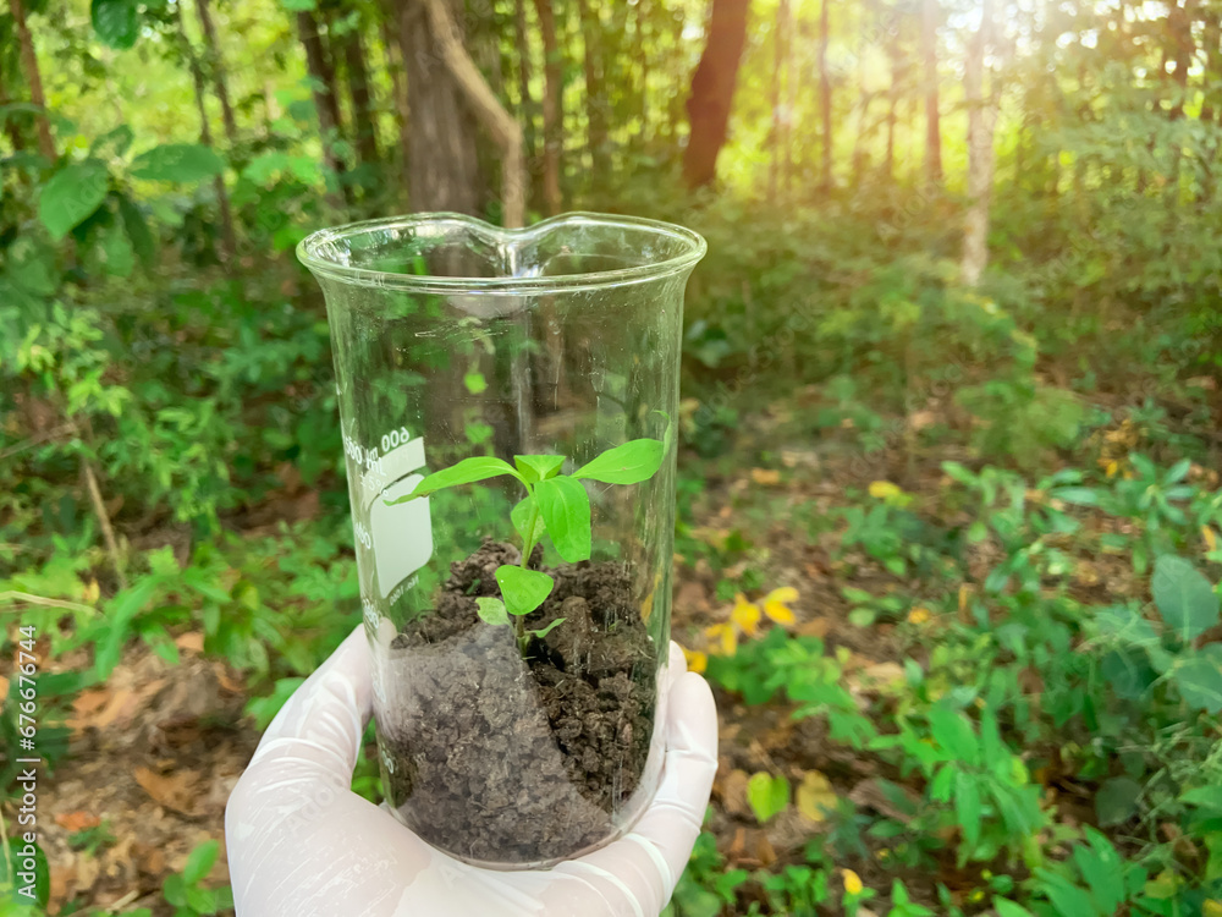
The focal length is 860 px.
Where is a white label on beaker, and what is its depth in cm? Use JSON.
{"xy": [400, 520], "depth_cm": 20.8}
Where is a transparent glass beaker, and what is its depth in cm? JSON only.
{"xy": [444, 550], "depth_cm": 21.6}
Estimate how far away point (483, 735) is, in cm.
19.0
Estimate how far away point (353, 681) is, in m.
0.27
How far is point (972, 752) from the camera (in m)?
0.28
